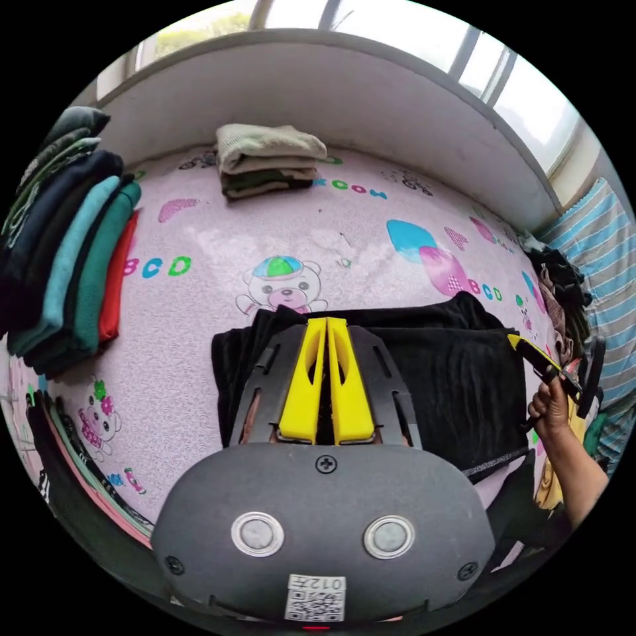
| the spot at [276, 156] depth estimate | 12 in |
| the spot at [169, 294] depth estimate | 10 in |
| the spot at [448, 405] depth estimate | 9 in |
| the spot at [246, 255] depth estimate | 12 in |
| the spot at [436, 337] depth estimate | 11 in |
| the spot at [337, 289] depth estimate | 12 in |
